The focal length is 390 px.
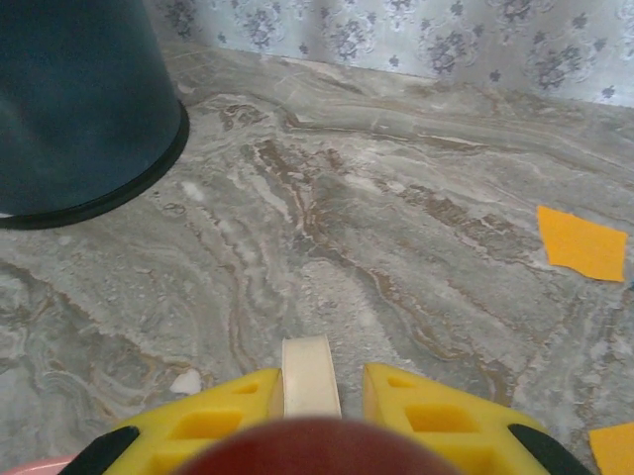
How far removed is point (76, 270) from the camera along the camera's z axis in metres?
0.309

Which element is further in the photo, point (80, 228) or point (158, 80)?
point (158, 80)

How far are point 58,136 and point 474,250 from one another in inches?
13.04

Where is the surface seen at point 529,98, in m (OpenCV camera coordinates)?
(0.237, -0.157, 0.431)

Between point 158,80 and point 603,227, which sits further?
point 158,80

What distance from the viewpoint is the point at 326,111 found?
428mm

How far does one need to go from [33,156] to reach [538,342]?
38.8cm

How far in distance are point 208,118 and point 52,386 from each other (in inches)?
11.61

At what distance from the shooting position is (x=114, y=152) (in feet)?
1.070

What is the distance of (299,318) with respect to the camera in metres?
0.278

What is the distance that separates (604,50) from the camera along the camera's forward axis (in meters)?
0.384

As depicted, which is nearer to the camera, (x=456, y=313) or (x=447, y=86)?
(x=456, y=313)

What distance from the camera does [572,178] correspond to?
353 mm

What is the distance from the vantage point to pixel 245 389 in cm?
7.9

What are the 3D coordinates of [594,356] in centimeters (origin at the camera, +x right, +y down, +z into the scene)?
(18.3, 7.9, 25.3)

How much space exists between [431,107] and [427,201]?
0.473 feet

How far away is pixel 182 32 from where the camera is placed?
0.526m

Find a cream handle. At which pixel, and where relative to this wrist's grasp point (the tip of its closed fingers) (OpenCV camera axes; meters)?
(309, 376), offset (-0.003, -0.001, 0.003)
